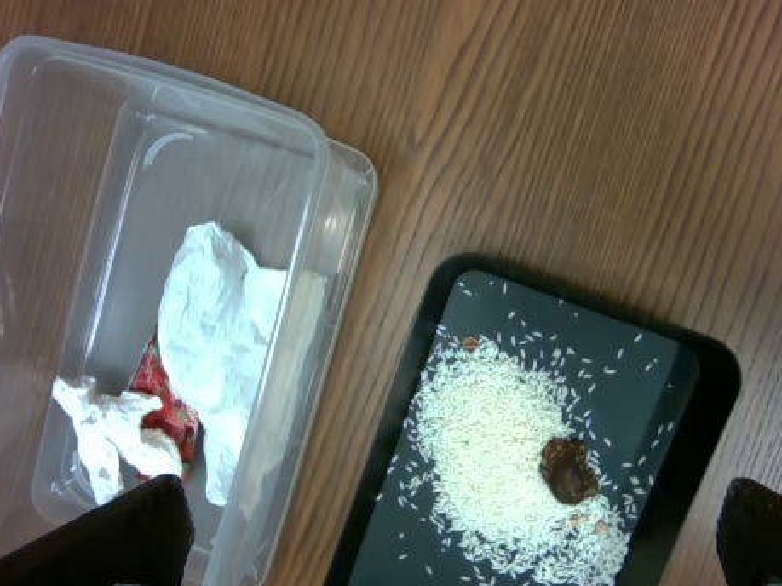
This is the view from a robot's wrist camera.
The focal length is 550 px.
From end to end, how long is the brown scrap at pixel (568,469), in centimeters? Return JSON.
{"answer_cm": 4.4}
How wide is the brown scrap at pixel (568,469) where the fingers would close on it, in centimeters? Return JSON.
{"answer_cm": 3.0}
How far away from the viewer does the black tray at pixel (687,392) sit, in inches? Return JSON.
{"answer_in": 13.9}
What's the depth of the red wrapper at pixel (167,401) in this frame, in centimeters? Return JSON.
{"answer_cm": 36.4}
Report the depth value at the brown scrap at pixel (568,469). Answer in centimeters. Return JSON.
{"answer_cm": 36.1}
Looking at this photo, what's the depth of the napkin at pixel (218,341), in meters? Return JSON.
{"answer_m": 0.354}
